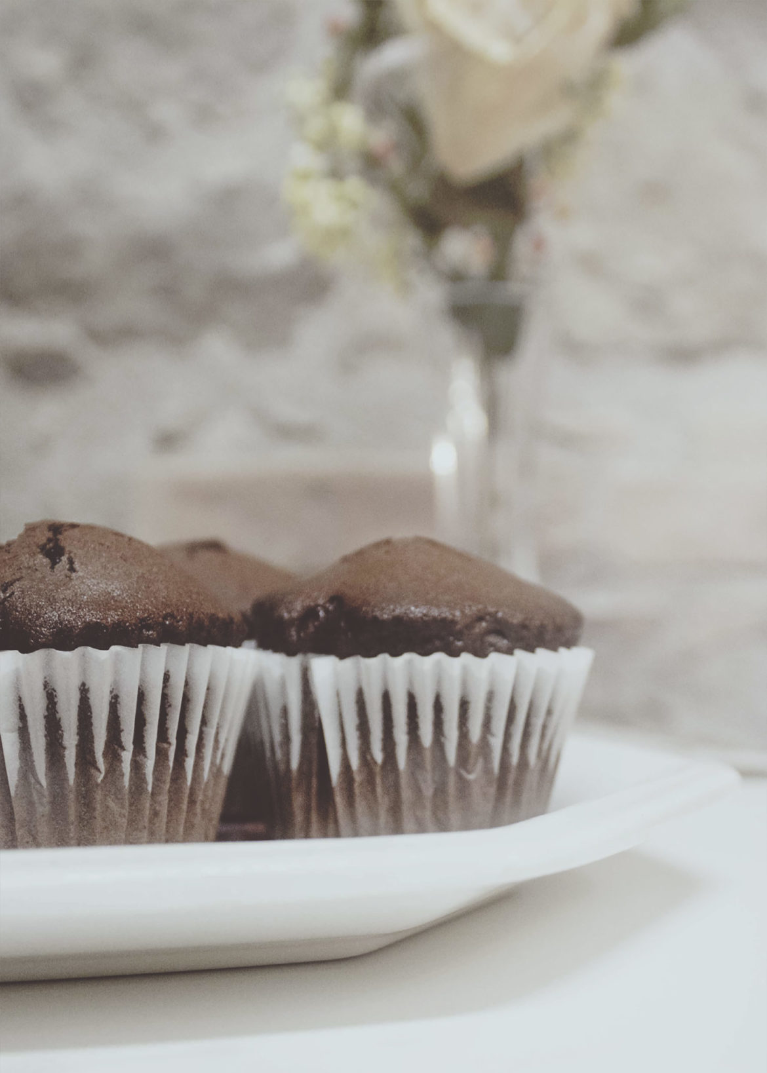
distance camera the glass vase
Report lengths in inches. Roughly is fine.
20 inches.
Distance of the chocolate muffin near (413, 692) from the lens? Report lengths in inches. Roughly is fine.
12 inches.
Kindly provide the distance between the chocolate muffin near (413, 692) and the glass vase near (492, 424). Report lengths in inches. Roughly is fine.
9 inches.
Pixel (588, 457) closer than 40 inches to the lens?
Yes.
